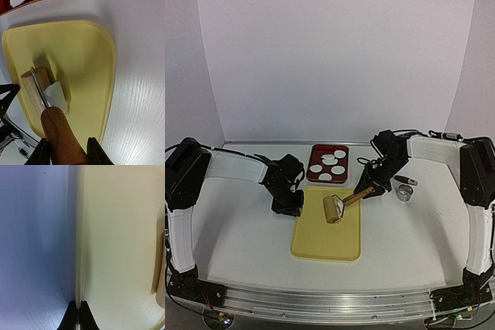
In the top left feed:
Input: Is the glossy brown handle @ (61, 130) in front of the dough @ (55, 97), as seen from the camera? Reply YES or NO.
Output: YES
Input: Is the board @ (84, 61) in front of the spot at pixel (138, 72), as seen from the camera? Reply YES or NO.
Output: NO
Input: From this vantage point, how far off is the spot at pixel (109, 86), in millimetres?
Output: 134 mm
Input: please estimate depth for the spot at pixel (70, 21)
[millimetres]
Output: 118 mm
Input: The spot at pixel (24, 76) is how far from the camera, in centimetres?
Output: 15.6 cm
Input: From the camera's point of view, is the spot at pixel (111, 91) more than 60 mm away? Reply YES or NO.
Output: YES
